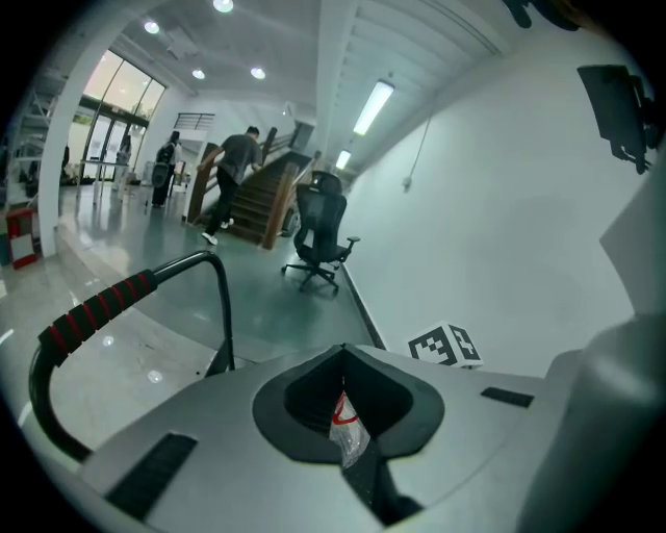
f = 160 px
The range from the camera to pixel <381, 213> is 6 feet.
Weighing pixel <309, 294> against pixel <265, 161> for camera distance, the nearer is pixel <309, 294>.
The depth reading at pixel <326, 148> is 12 feet.
